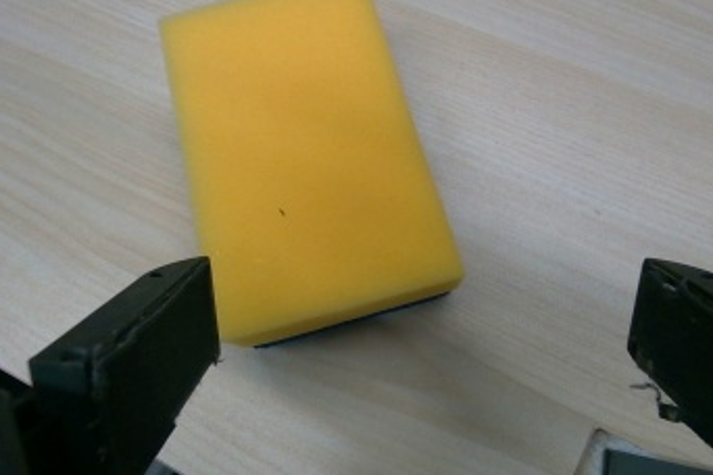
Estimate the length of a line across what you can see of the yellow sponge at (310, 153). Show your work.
Real span ≈ 6.9 cm
Opposite edges: (192, 187), (412, 125)
Apparent span = √((412 - 192)² + (187 - 125)²) = 229 px
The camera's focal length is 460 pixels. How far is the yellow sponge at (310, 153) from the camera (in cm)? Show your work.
Depth = focal length × real span / apparent span = 460 × 6.9 / 229 = 13.9 cm
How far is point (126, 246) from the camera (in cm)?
16.3
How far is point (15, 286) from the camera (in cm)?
16.2
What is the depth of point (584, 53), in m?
0.174
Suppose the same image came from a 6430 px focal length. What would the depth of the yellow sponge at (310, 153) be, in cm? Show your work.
Depth = focal length × real span / apparent span = 6430 × 6.9 / 229 = 193.7 cm
